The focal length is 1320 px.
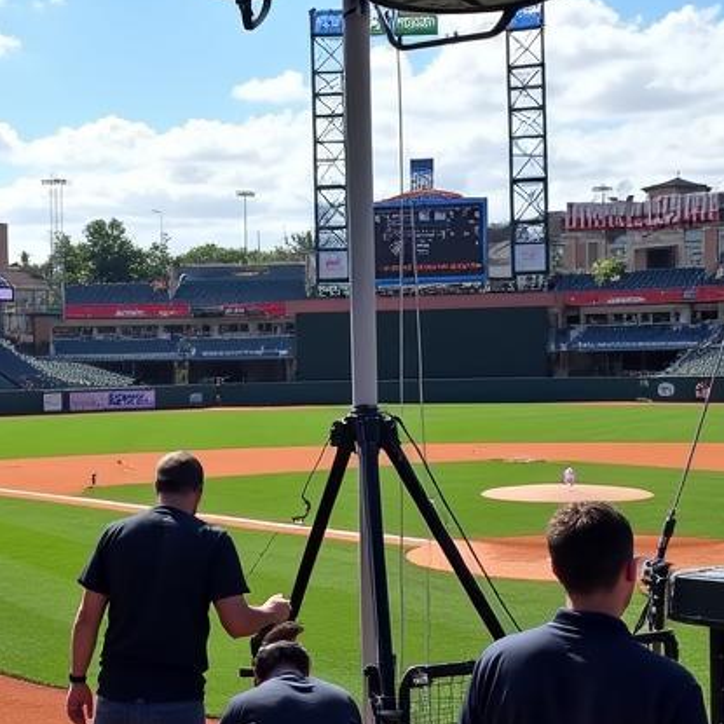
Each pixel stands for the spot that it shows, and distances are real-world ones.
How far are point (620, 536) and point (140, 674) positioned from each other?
2.67 metres

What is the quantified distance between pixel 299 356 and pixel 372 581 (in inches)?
2849

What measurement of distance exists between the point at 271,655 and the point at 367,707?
21.5 inches

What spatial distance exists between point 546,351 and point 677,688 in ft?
231

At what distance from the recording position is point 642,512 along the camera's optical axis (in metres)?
21.9

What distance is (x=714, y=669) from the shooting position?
474 centimetres

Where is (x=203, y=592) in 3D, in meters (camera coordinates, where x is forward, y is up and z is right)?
(5.19, -0.92, -0.64)

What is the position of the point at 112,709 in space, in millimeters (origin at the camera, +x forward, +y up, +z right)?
(5176, -1400, -1004)

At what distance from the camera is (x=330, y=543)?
18.3 metres

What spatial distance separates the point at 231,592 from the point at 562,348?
248 feet

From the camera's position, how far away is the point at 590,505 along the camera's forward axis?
3.19 metres

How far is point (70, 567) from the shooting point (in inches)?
652

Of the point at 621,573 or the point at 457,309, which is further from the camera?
the point at 457,309

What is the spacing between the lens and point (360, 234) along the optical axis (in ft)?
18.7

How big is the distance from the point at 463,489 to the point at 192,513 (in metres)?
21.2

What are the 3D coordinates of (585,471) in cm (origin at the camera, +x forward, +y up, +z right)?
(2973, -248, 491)

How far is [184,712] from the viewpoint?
517 cm

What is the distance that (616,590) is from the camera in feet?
10.3

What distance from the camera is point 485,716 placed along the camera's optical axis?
10.4ft
